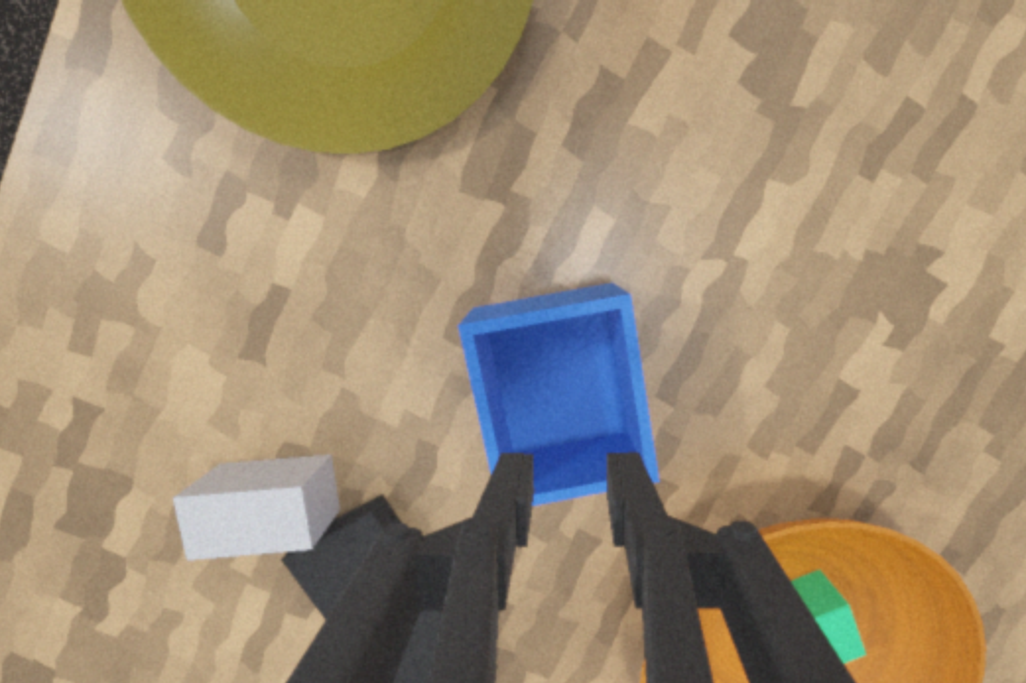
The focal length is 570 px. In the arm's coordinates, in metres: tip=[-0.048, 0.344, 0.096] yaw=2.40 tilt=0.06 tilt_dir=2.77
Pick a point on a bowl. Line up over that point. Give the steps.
Bowl: at (889, 607)
Going straight down, the gripper lands at: (553, 347)
Offset right in the picture ≈ 0.203 m
Offset up in the picture ≈ -0.161 m
Picture right, in the arm's axes = (cos(yaw), sin(yaw)) = (cos(2.40), sin(2.40)) = (-0.737, 0.675)
Picture up, in the arm's axes = (-sin(yaw), cos(yaw)) = (-0.675, -0.737)
Move = offset right · picture right + offset up · picture up = 0.203 · (-0.737, 0.675) + (-0.161) · (-0.675, -0.737) = (-0.041, 0.256) m
New position = tip + move = (-0.048, 0.344) + (-0.041, 0.256) = (-0.089, 0.600) m
Distance to move = √((-0.041)² + 0.256²) = 0.259 m
Lined up before moving (within 0.02 m)? 0.259 ≥ 0.02, so no
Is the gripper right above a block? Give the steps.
Block: at (258, 506)
Going straight down, the gripper lands at: (553, 347)
Offset right in the picture ≈ -0.145 m
Offset up in the picture ≈ -0.071 m
Picture right, in the arm's axes = (cos(yaw), sin(yaw)) = (cos(2.40), sin(2.40)) = (-0.737, 0.675)
Picture up, in the arm's axes = (-sin(yaw), cos(yaw)) = (-0.675, -0.737)
Move = offset right · picture right + offset up · picture up = -0.145 · (-0.737, 0.675) + (-0.071) · (-0.675, -0.737) = (0.155, -0.046) m
New position = tip + move = (-0.048, 0.344) + (0.155, -0.046) = (0.107, 0.298) m
Distance to move = √(0.155² + (-0.046)²) = 0.162 m
Lined up (within 0.02 m)? 0.162 ≥ 0.02, so no
